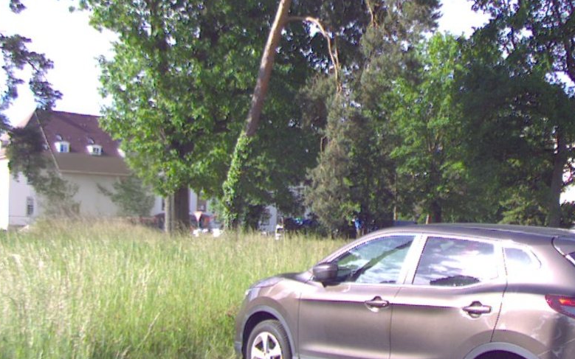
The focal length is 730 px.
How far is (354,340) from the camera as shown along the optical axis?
19.3 feet

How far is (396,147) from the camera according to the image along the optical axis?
5544cm

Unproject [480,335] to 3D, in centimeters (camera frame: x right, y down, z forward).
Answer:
(133, 103, 493)

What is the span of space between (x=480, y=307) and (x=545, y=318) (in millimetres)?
489

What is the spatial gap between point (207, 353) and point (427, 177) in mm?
53107

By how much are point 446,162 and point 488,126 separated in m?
17.9

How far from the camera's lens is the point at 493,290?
16.2 ft

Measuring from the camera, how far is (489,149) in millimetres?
36659

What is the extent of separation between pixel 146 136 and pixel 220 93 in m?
4.25

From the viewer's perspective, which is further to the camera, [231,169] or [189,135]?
[189,135]

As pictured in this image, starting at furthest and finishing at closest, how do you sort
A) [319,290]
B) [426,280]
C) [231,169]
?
[231,169] > [319,290] > [426,280]

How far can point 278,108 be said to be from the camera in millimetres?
36296

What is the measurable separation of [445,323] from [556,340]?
905 millimetres

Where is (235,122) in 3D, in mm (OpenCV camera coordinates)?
(-2234, -2325, 32290)

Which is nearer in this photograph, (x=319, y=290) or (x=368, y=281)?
(x=368, y=281)

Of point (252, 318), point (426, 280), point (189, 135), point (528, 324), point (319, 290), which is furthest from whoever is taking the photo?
point (189, 135)

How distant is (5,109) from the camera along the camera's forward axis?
44689 millimetres

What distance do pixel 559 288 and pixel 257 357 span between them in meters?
3.23

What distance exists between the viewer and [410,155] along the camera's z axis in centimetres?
6021

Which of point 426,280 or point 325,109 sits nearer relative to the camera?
point 426,280

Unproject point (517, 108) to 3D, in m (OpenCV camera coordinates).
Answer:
(11.81, -3.48, 37.57)

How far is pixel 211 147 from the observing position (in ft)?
107

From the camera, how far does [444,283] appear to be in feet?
18.8
